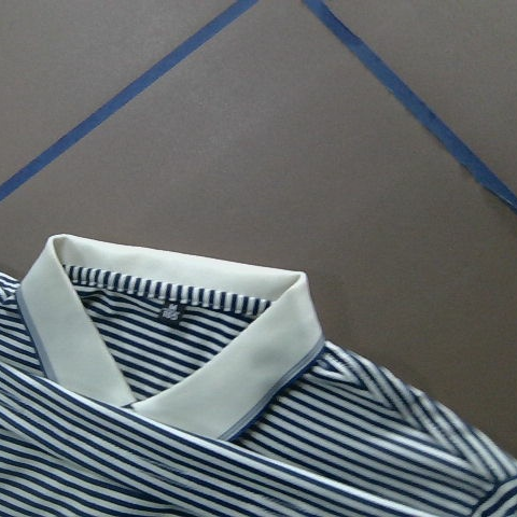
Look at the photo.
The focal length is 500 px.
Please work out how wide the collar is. A gripper closing on the collar needs an opening of about 99 millimeters.
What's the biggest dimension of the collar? A ruler laid along the collar would read about 176 millimeters.
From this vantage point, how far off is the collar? The distance from the camera to the collar comes out to 279 millimeters.
